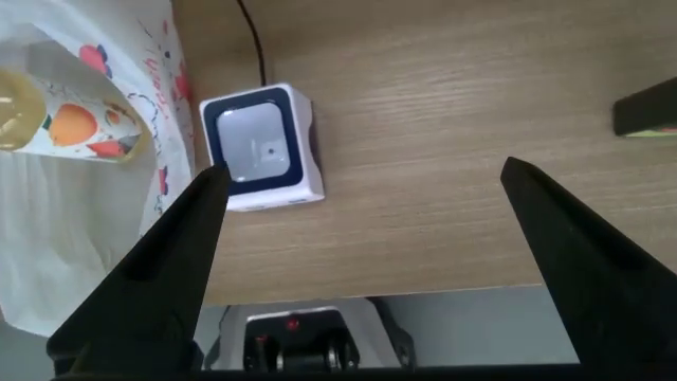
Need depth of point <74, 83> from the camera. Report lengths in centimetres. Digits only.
39.6

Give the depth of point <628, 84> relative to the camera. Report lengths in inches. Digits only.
12.7

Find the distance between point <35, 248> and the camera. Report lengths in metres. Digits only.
0.351

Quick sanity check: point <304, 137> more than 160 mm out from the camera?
yes

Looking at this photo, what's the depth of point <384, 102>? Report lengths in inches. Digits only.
14.2

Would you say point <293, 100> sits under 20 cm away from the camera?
no

